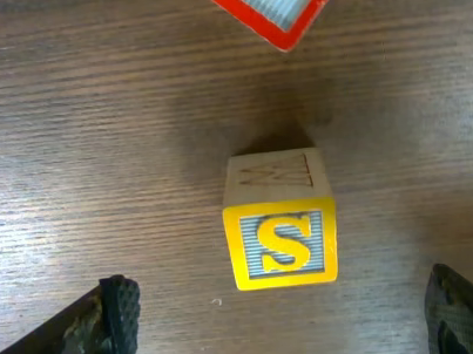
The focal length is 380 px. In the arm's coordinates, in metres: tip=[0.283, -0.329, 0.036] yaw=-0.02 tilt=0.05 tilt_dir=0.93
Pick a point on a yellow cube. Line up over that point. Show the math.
Yellow cube: at (281, 210)
Spot straight below the gripper: (265, 260)
Error right in the image ~ 0.004 m
Error up in the image ~ 0.017 m
Image right, in the arm's axes = (cos(yaw), sin(yaw)) = (cos(-0.02), sin(-0.02)) = (1.000, -0.020)
Image up, in the arm's axes = (-sin(yaw), cos(yaw)) = (0.020, 1.000)
Move = error right * image right + error up * image up = 0.004 * (1.000, -0.020) + 0.017 * (0.020, 1.000) = (0.004, 0.017) m
Goal = tip + move = (0.283, -0.329) + (0.004, 0.017) = (0.287, -0.312) m
Length of the move = sqrt(0.004**2 + 0.017**2) = 0.017 m
Already lined up (within 0.02 m)? 0.017 < 0.02, so yes
